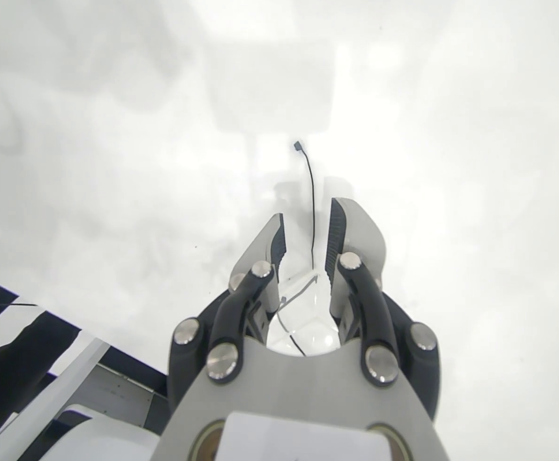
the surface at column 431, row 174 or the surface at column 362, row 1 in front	the surface at column 362, row 1
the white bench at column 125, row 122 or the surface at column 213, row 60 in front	the surface at column 213, row 60
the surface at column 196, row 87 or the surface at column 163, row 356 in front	the surface at column 196, row 87
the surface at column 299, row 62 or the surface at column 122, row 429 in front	the surface at column 299, row 62
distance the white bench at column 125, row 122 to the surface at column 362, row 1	5.7 inches
